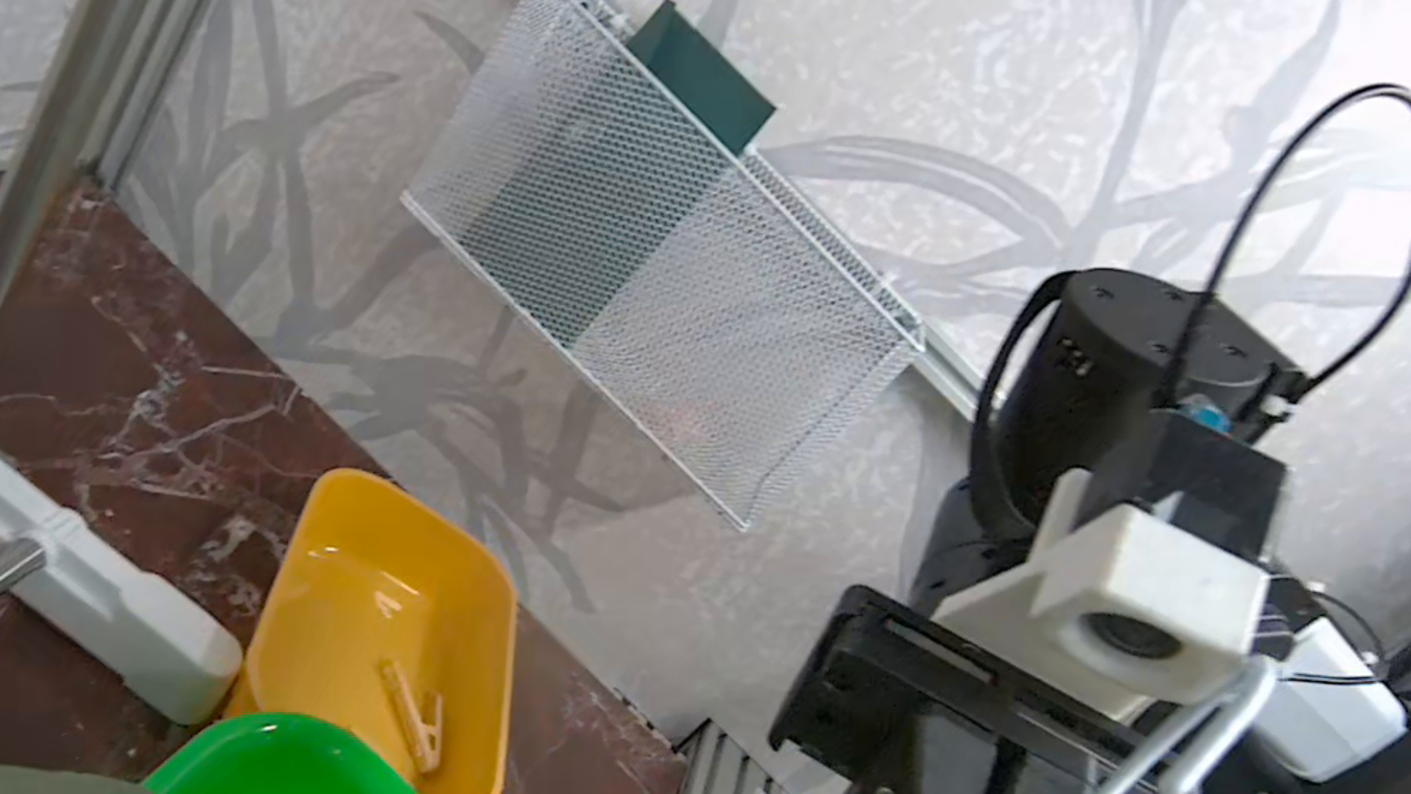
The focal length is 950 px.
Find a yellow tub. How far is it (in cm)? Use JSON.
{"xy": [393, 587], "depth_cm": 70.6}
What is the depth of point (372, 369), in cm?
86.9
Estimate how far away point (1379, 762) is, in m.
0.46
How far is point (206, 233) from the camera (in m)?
0.87
